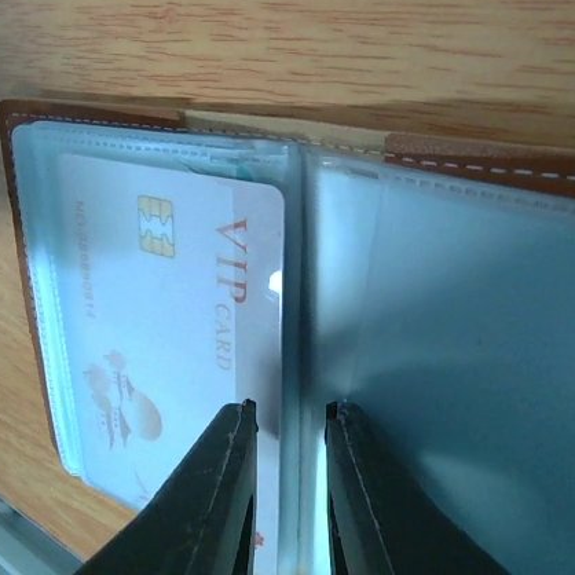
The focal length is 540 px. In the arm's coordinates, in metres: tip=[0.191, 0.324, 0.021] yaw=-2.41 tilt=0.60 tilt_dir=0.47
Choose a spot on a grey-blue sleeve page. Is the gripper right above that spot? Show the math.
Grey-blue sleeve page: pixel (513, 354)
Going straight down, the gripper lands at: (297, 426)
Error right in the picture: about 0.034 m
Error up in the picture: about 0.024 m
Picture right, in the arm's axes = (cos(yaw), sin(yaw)) = (cos(-2.41), sin(-2.41)) = (-0.744, -0.668)
Picture up, in the arm's axes = (-sin(yaw), cos(yaw)) = (0.668, -0.744)
Move = error right * picture right + error up * picture up = 0.034 * (-0.744, -0.668) + 0.024 * (0.668, -0.744) = (-0.009, -0.041) m
Goal = tip + move = (0.191, 0.324) + (-0.009, -0.041) = (0.182, 0.283) m
Length of the move = sqrt((-0.009)^2 + (-0.041)^2) = 0.042 m
Lined up (within 0.02 m)? 0.042 >= 0.02, so no
